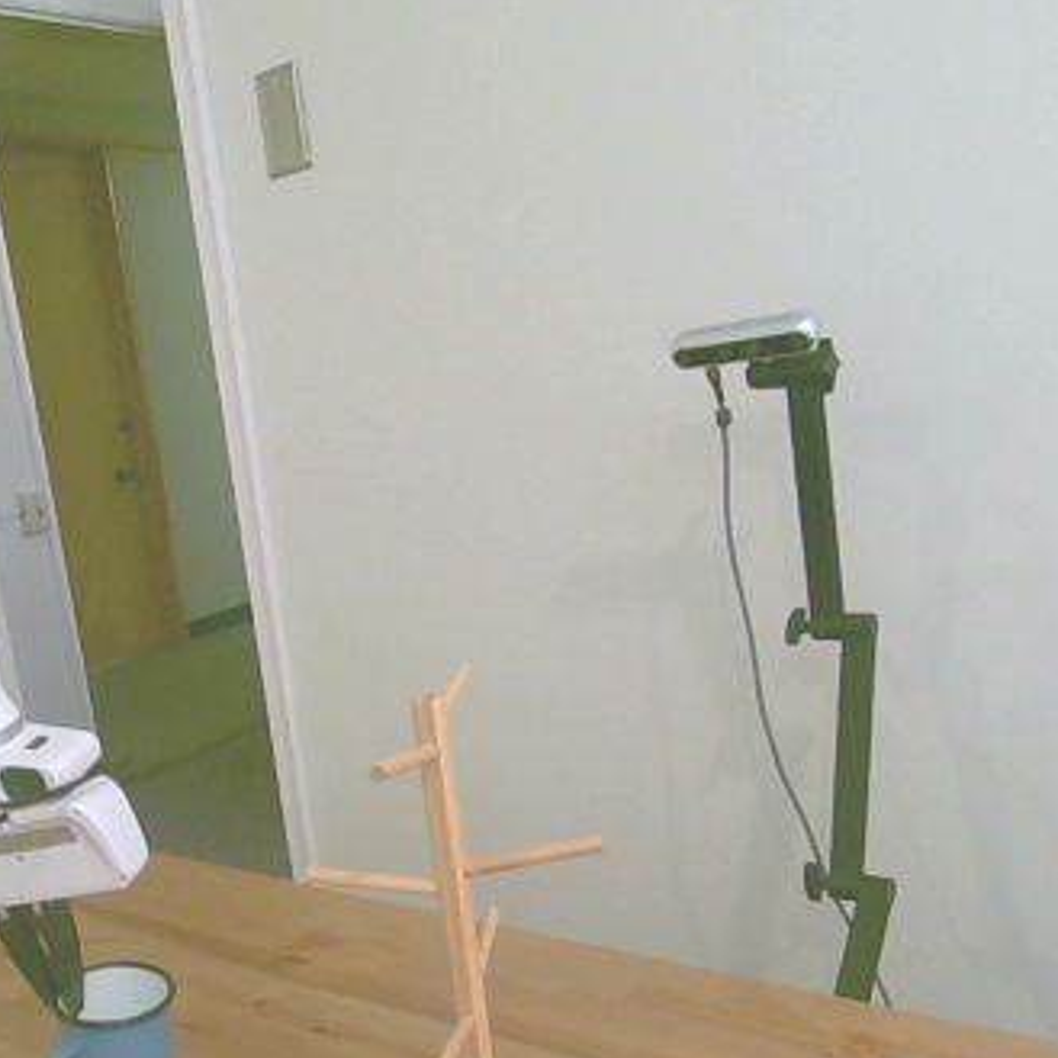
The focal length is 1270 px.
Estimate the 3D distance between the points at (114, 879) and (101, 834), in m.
0.04
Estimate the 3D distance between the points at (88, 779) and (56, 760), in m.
0.03
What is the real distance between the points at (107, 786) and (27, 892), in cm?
9.7
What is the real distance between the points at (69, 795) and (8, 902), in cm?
11.8
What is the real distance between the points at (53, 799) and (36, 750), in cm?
3.5
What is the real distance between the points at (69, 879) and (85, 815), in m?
0.06
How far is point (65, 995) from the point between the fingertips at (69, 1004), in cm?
2.0
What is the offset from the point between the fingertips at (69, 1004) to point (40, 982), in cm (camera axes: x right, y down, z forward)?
-1.8, -2.0, -1.4
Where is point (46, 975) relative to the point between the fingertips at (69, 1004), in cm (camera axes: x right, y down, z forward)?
-1.3, -2.4, -1.6
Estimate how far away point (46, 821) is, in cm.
85.8
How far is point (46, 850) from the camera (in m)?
0.86
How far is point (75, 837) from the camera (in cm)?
85.4
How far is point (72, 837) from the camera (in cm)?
85.6
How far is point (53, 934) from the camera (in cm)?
89.7
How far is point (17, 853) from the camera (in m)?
0.87
